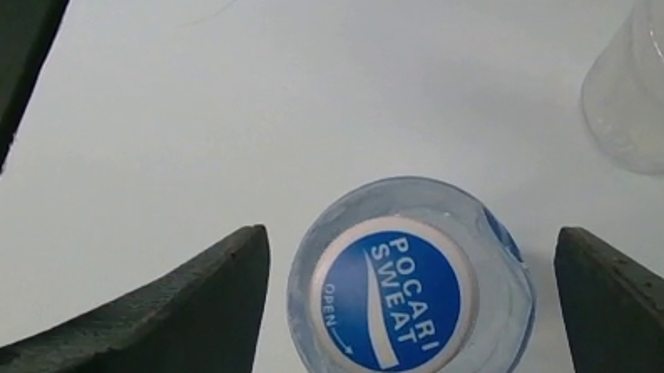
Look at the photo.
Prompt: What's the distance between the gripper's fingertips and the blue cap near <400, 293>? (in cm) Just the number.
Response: 3.6

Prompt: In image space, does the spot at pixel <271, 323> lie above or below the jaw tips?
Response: below

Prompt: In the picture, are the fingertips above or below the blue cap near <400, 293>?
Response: above

